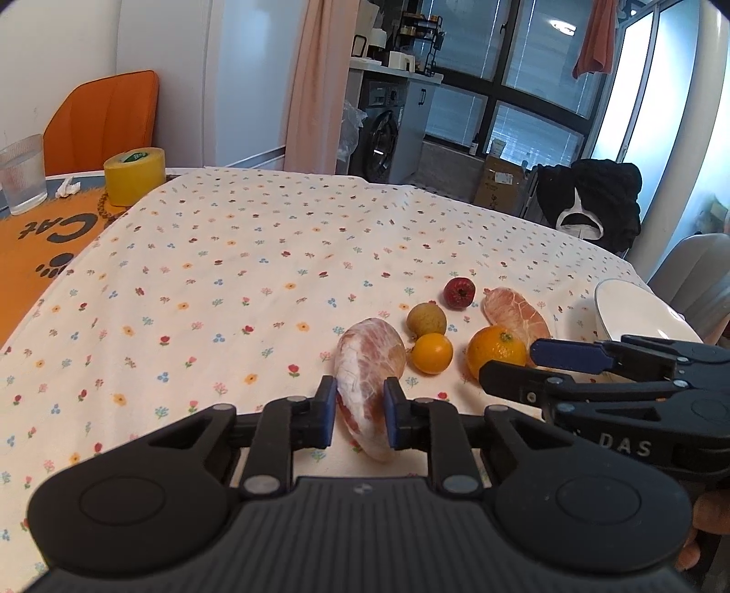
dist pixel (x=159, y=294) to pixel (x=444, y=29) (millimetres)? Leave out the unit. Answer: 2907
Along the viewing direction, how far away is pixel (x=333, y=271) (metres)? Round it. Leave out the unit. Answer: 0.26
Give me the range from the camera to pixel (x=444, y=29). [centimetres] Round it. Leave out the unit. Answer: 197
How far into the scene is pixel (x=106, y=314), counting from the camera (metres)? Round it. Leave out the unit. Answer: 0.17
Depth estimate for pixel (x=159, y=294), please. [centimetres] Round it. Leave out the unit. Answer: 21
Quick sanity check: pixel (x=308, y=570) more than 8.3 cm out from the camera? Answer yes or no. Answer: No.
